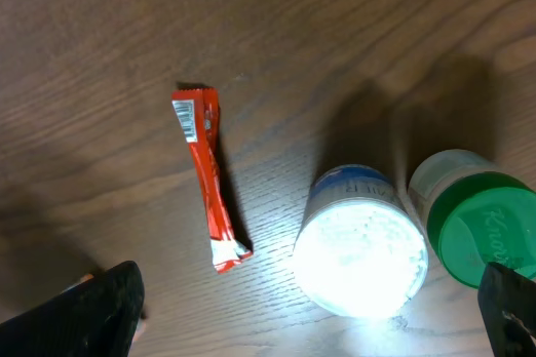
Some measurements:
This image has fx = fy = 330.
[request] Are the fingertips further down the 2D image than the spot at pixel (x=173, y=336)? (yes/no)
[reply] No.
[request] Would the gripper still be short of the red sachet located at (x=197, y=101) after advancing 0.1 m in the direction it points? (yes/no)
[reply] Yes.
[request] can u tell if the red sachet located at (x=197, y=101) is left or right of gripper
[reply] Left.
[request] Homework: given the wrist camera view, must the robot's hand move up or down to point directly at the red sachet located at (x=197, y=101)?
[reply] Up.
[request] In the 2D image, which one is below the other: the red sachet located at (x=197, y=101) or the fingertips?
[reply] The fingertips.
